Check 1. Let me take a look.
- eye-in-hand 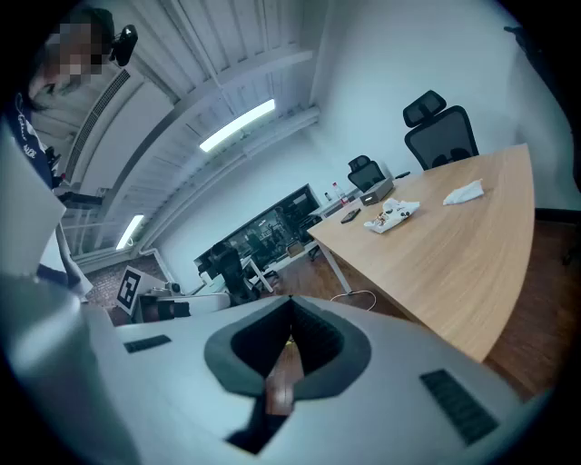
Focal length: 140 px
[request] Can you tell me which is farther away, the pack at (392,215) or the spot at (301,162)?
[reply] the spot at (301,162)
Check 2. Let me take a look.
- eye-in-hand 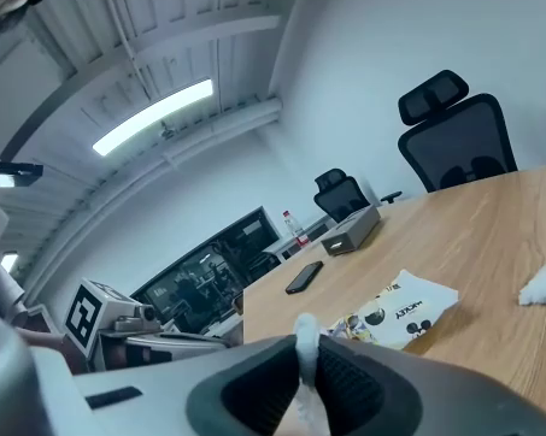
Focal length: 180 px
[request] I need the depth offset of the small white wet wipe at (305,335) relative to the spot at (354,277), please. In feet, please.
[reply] -0.9 ft
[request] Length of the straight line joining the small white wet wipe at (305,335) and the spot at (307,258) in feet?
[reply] 2.2 ft
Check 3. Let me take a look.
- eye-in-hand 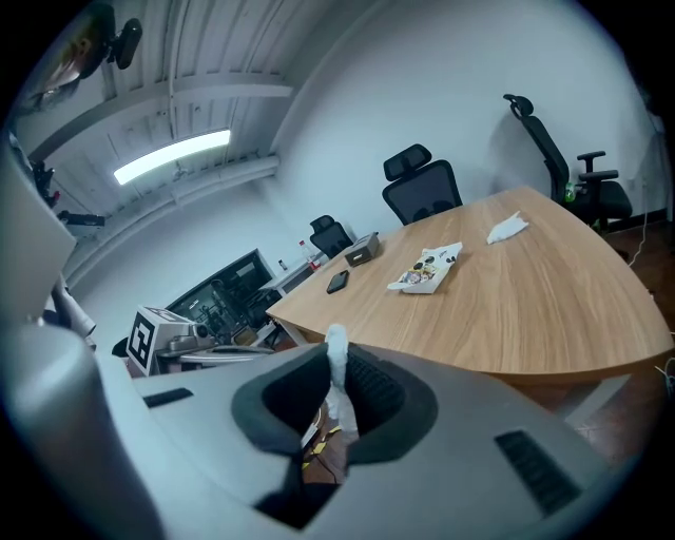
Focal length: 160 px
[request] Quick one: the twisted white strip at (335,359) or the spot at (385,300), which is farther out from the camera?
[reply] the spot at (385,300)
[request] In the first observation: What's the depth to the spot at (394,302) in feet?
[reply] 0.6 ft
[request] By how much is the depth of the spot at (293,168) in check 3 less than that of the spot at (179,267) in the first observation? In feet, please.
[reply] 3.7 ft
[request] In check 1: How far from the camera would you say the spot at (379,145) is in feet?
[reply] 5.1 ft
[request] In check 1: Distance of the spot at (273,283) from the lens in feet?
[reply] 8.5 ft
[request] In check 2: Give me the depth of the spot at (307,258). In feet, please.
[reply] 2.5 ft
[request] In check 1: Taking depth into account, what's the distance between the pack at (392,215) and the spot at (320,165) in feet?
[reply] 9.9 ft
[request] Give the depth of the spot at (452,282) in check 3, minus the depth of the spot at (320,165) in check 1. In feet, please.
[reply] -8.9 ft
